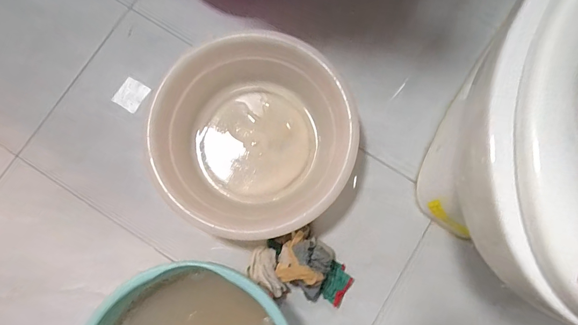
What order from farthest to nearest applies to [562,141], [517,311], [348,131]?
1. [517,311]
2. [348,131]
3. [562,141]

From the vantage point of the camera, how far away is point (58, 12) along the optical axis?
104.2 centimetres

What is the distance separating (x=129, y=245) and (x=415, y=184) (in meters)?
0.623

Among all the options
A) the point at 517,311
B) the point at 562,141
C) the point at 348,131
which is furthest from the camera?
the point at 517,311

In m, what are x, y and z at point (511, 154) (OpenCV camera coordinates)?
(0.217, -0.008, 0.346)

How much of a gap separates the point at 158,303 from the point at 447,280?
558mm

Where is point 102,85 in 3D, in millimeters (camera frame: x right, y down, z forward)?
(-403, -168, 763)

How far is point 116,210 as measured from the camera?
74.0 centimetres

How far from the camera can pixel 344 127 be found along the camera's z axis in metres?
0.642

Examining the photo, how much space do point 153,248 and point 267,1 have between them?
63.8 centimetres

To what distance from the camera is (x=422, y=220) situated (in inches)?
28.41

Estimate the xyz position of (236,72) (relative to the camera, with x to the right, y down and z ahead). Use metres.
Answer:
(-0.109, -0.186, 0.732)

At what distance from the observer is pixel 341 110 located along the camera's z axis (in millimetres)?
645

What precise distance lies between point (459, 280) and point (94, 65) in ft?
2.899

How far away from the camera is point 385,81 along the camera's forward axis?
0.797m

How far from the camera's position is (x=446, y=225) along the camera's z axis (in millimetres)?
670

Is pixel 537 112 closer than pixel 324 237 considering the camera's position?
Yes

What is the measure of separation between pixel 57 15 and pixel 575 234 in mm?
1295

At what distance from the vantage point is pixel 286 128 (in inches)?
29.66

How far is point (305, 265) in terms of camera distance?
1.988 ft

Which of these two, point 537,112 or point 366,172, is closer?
point 537,112

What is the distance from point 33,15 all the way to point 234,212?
83.0 cm
